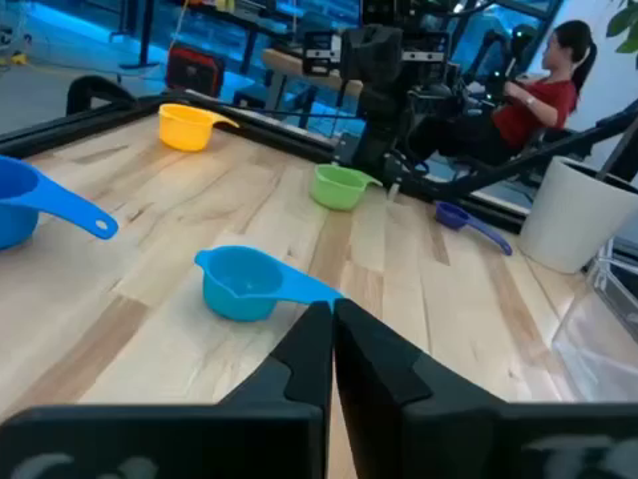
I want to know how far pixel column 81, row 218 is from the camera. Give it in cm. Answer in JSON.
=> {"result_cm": 30.9}
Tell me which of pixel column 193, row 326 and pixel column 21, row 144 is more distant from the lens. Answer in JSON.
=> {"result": "pixel column 21, row 144"}
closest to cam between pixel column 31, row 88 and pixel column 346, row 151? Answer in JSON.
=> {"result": "pixel column 346, row 151"}
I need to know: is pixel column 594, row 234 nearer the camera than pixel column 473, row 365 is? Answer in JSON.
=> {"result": false}
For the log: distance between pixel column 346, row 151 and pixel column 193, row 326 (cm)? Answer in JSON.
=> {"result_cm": 50.4}
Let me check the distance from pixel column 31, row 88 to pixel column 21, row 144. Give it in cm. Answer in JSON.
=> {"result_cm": 327.6}
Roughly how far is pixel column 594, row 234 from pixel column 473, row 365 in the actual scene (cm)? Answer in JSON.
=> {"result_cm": 35.2}
